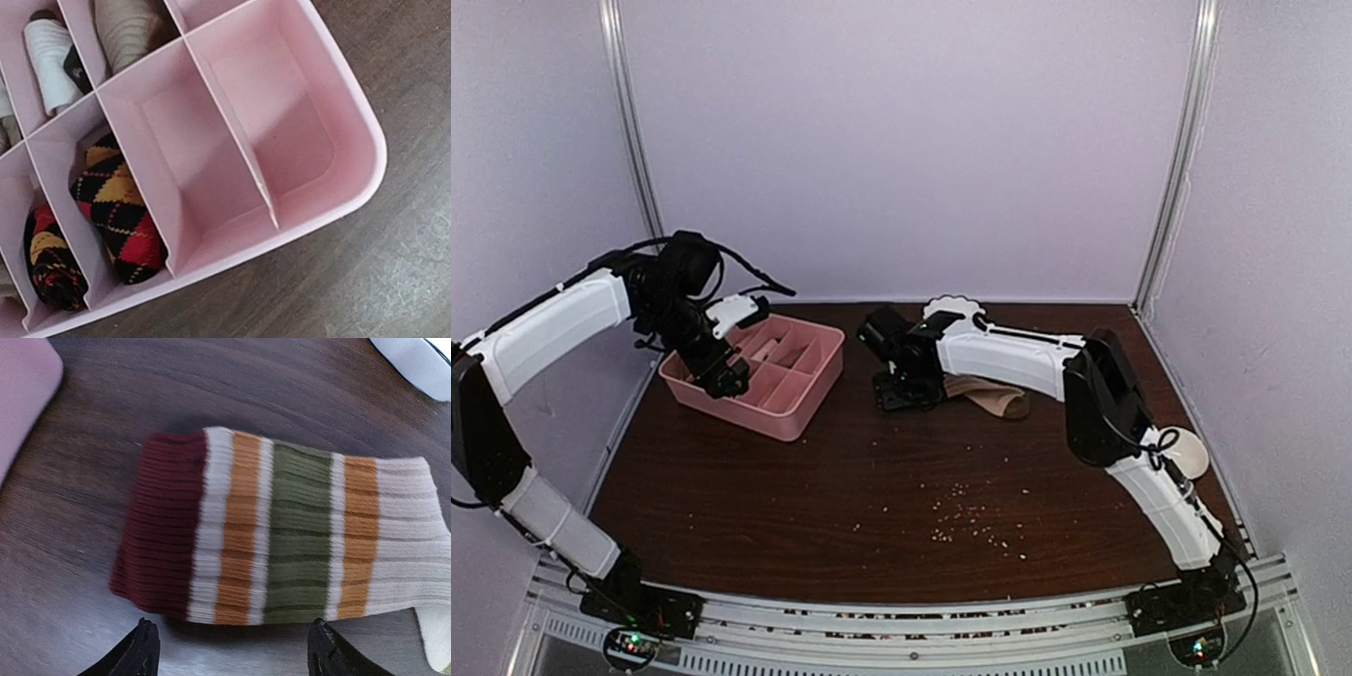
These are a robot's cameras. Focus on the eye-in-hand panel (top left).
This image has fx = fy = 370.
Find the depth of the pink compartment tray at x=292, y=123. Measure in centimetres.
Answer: 24.4 cm
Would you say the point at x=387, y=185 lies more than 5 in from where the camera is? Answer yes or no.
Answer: Yes
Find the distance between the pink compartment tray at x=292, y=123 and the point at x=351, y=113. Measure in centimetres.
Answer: 6.9 cm
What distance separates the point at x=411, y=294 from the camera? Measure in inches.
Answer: 9.4 in
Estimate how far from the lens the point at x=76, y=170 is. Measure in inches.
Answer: 9.3 in
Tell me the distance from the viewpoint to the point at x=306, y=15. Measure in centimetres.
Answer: 16.3 cm
